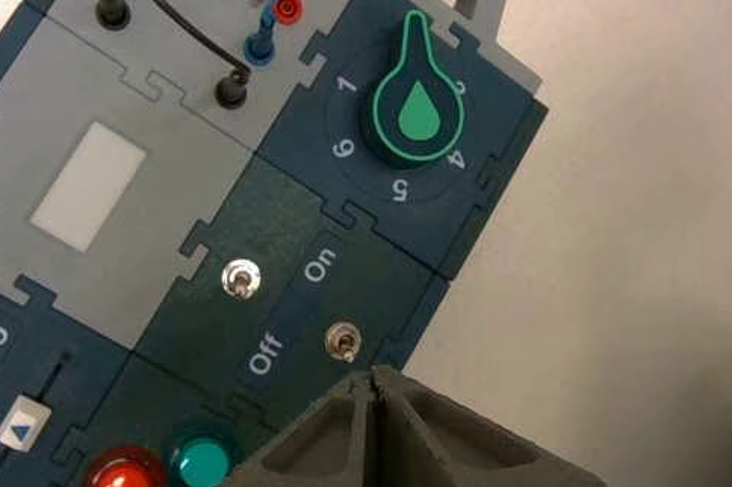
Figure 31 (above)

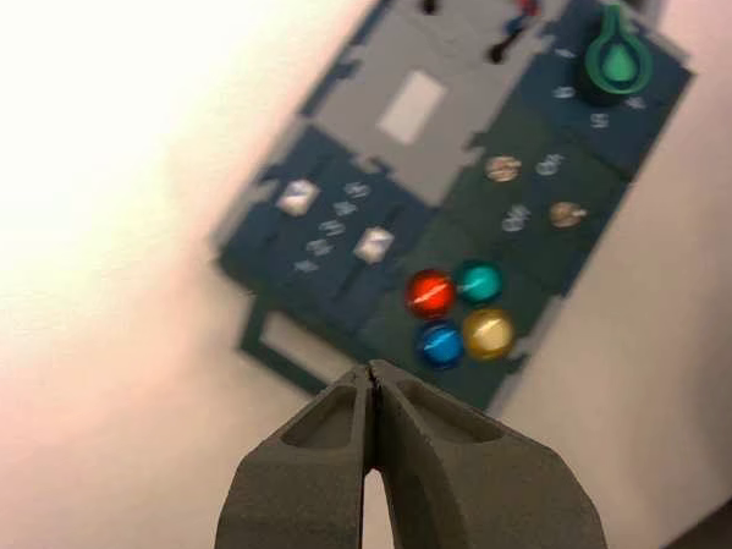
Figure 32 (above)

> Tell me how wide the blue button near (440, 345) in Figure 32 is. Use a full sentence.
The estimated width of the blue button near (440, 345) in Figure 32 is 2.6 cm.
